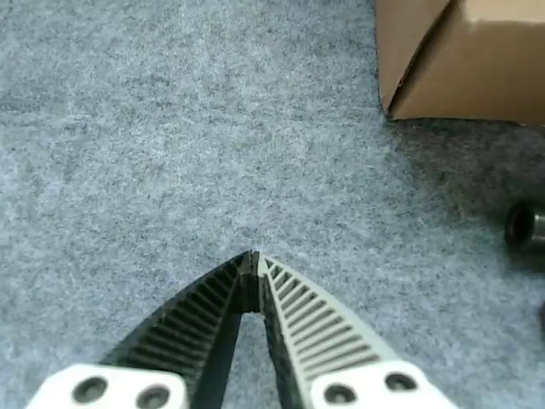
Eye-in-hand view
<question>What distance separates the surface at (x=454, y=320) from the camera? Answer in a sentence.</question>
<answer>Its depth is about 0.128 meters.</answer>
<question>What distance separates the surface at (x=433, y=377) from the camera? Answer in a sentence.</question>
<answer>Its depth is about 0.124 meters.</answer>
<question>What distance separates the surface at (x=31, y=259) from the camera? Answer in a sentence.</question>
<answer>Its depth is about 0.138 meters.</answer>
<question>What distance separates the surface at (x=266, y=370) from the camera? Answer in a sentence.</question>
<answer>Its depth is about 0.126 meters.</answer>
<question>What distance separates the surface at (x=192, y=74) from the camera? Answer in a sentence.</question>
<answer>Its depth is about 0.151 meters.</answer>
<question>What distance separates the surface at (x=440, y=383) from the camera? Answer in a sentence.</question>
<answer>Its depth is about 0.124 meters.</answer>
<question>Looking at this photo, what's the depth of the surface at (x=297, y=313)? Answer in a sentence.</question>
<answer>I'd say 0.096 meters.</answer>
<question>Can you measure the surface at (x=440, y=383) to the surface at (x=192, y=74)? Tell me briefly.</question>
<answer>Approximately 0.140 meters.</answer>
